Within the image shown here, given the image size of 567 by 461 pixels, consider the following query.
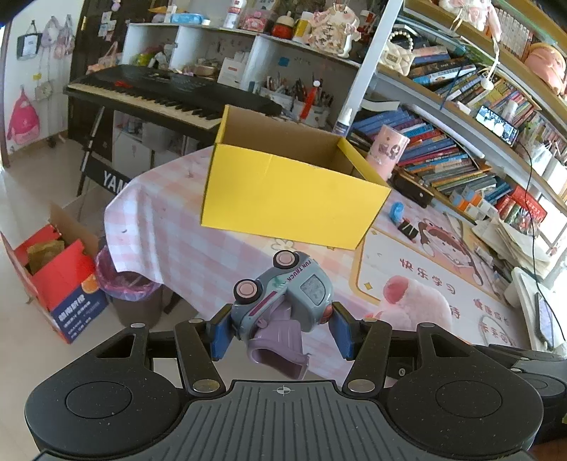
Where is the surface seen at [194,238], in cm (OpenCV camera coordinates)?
(-13.4, -0.9, 37.3)

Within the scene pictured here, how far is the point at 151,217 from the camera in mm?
394

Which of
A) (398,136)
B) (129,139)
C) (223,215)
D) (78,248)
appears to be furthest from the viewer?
(129,139)

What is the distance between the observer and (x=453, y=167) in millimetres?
755

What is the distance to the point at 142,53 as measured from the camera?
96.9 cm

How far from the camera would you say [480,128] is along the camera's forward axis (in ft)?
1.974

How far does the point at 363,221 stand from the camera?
1.212ft

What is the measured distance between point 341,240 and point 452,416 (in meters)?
0.353

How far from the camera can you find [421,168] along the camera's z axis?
80.4cm

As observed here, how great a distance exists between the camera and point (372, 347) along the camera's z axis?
0.256 feet

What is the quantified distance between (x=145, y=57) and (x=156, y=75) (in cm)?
32.2

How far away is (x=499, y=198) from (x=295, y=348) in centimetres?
101.6

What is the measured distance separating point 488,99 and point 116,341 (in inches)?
40.52

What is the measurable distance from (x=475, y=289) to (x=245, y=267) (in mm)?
492

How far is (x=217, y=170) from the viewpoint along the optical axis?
0.936ft

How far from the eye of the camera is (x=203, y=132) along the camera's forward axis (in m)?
0.603

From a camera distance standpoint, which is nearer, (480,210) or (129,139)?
(480,210)

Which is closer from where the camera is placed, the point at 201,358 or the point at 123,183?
the point at 201,358

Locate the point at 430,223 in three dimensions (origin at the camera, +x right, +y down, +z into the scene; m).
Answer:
(0.392, -0.056, 0.640)

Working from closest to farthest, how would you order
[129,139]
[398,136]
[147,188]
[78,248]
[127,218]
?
[147,188]
[127,218]
[398,136]
[78,248]
[129,139]

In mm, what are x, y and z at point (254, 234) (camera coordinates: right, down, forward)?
(-41, -14, 357)

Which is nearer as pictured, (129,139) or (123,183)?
(123,183)

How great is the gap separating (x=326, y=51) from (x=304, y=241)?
654 mm
